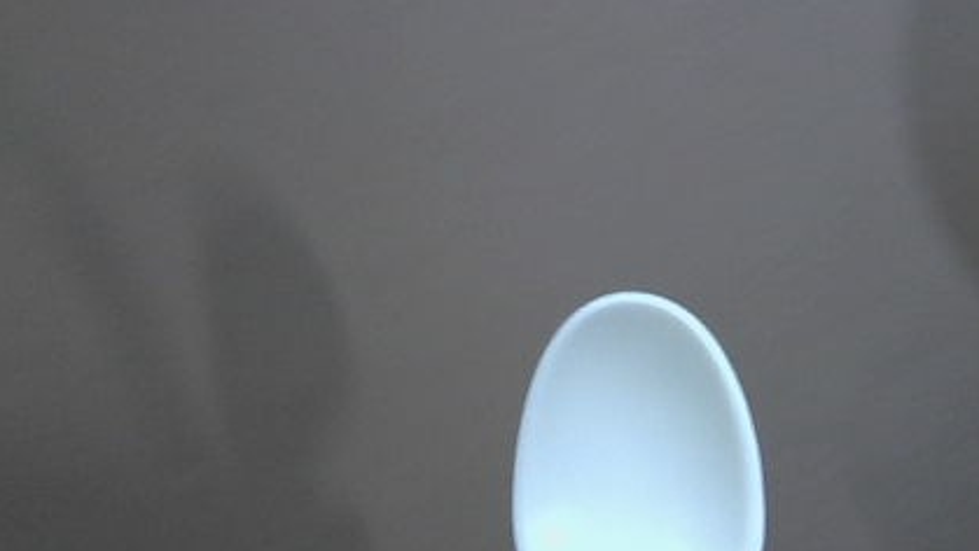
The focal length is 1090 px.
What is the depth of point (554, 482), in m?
0.150
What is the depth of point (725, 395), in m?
0.150
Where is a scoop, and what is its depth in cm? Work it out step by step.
Pixel: (636, 451)
Edge pixels: (512, 517), (762, 517)
Size in pixels = 762 - 512 = 250 px
Physical size ≈ 3.4 cm
Depth = focal length * physical size / size in pixels = 1090 * 3.4 / 250 = 14.8 cm
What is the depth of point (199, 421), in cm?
21.7
